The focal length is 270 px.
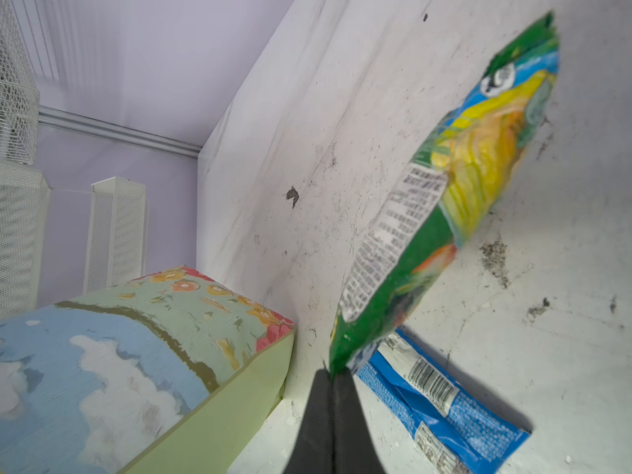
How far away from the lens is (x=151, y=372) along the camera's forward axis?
0.221m

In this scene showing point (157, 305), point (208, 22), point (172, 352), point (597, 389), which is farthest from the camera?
point (208, 22)

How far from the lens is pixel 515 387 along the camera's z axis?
0.151 meters

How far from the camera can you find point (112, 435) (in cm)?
18.3

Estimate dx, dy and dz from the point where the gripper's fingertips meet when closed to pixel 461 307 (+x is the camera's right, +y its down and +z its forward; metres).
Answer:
(0.095, -0.003, 0.082)

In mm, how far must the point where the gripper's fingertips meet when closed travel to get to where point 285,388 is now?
294

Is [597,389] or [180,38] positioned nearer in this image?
[597,389]

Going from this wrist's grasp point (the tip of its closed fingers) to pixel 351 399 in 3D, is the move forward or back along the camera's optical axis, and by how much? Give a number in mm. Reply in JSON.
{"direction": "back", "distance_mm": 19}

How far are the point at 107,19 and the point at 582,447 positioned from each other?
0.719 m

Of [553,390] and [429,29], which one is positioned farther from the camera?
[429,29]

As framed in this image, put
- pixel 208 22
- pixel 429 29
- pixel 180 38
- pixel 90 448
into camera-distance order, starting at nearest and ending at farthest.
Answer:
pixel 90 448
pixel 429 29
pixel 208 22
pixel 180 38

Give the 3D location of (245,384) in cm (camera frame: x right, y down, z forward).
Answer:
(-6.7, 13.3, 26.5)

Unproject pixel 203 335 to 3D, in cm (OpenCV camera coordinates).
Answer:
(-10.5, 8.7, 26.1)

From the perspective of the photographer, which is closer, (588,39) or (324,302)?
(588,39)

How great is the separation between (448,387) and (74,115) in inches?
36.76

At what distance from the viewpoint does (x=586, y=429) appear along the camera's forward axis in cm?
12.7

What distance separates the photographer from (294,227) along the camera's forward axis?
356 mm

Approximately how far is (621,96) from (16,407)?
14.36 inches

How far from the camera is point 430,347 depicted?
0.195m

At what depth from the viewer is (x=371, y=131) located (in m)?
0.251

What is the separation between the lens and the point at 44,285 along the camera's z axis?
2.028 feet

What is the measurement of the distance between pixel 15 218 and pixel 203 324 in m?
0.521

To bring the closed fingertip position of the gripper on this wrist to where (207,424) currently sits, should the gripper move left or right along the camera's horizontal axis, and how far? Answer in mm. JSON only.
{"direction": "left", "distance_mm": 94}

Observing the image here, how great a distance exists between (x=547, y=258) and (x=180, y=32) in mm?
602

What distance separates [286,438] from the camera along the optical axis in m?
0.344

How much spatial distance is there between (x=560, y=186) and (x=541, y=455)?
0.138 m

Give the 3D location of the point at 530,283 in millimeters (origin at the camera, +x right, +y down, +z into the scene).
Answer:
(124, 25, 147)
